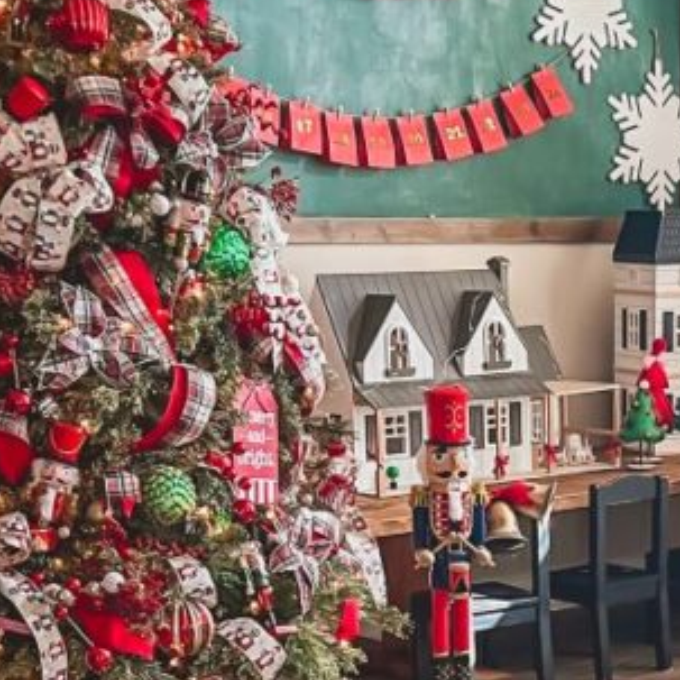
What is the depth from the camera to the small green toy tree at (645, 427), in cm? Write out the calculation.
Edges: (645, 387), (636, 459)
Actual size parallel to the image plane ≈ 21.0 cm
Apparent size = √((645 - 636)² + (459 - 387)²) = 73 px
Focal length ≈ 2040 px
Distance from the camera = focal length · actual size / apparent size = 2040 · 21.0 / 73 = 586.8 cm
